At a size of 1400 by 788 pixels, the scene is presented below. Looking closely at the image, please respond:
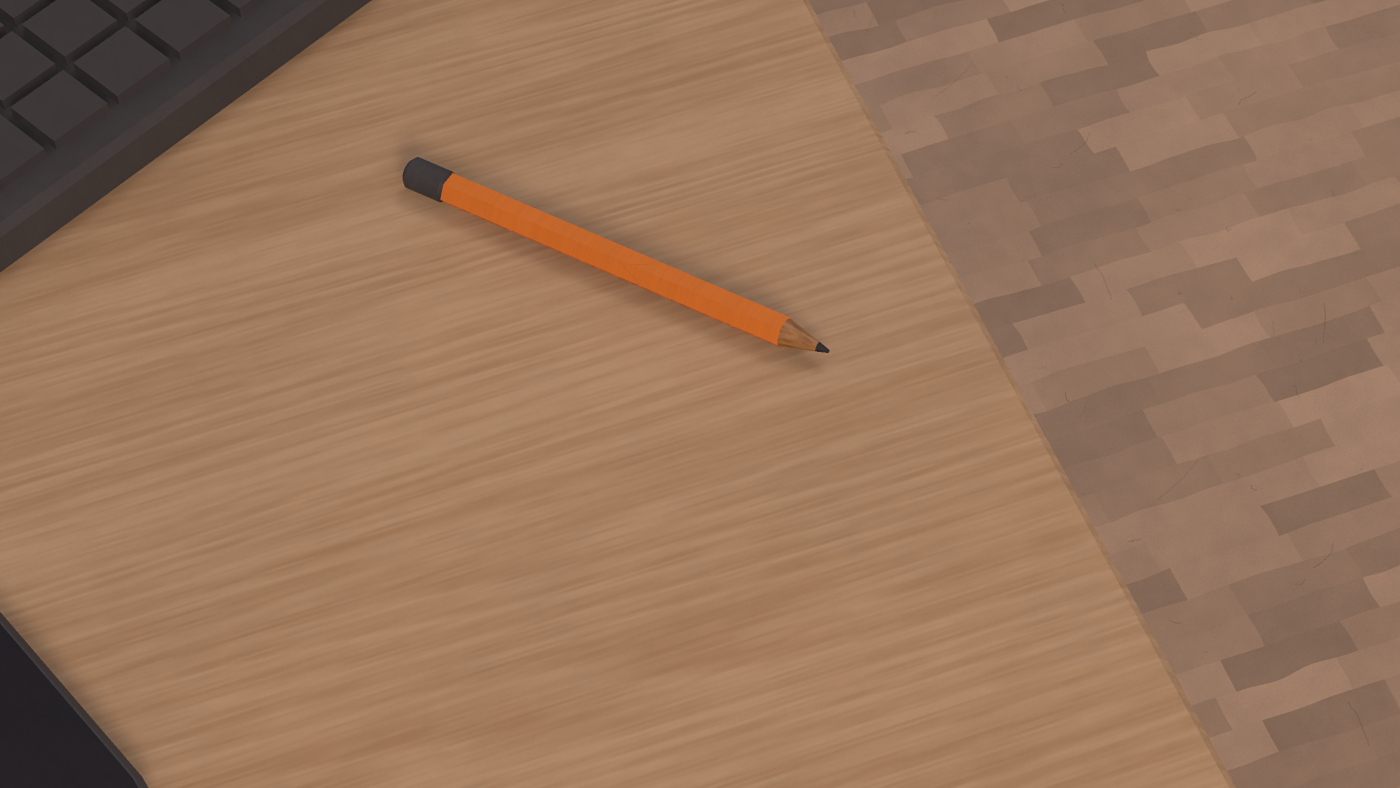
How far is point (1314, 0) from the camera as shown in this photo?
164.8 cm

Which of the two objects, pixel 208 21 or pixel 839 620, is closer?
pixel 839 620

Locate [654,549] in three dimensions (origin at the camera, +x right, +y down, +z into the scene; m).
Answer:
(-0.010, 0.033, 0.719)

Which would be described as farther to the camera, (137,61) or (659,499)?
(137,61)

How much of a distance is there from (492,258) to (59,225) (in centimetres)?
10.1

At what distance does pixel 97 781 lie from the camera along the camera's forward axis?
678mm

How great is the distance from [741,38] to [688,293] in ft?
0.283

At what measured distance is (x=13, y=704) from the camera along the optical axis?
69.0 centimetres

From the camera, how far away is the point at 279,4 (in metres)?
0.804

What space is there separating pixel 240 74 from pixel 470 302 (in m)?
0.086

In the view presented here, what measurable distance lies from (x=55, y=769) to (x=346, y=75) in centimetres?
20.4

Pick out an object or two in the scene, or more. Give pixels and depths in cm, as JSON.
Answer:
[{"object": "pencil", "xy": [607, 256], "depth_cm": 76.1}]

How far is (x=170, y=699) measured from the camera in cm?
69.9

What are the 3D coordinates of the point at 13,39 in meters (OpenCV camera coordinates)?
(-0.162, -0.084, 0.795)

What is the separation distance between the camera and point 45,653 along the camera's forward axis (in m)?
0.708

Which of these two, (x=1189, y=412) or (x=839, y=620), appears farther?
(x=1189, y=412)

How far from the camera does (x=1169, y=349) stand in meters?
1.517

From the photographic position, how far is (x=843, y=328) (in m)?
0.754
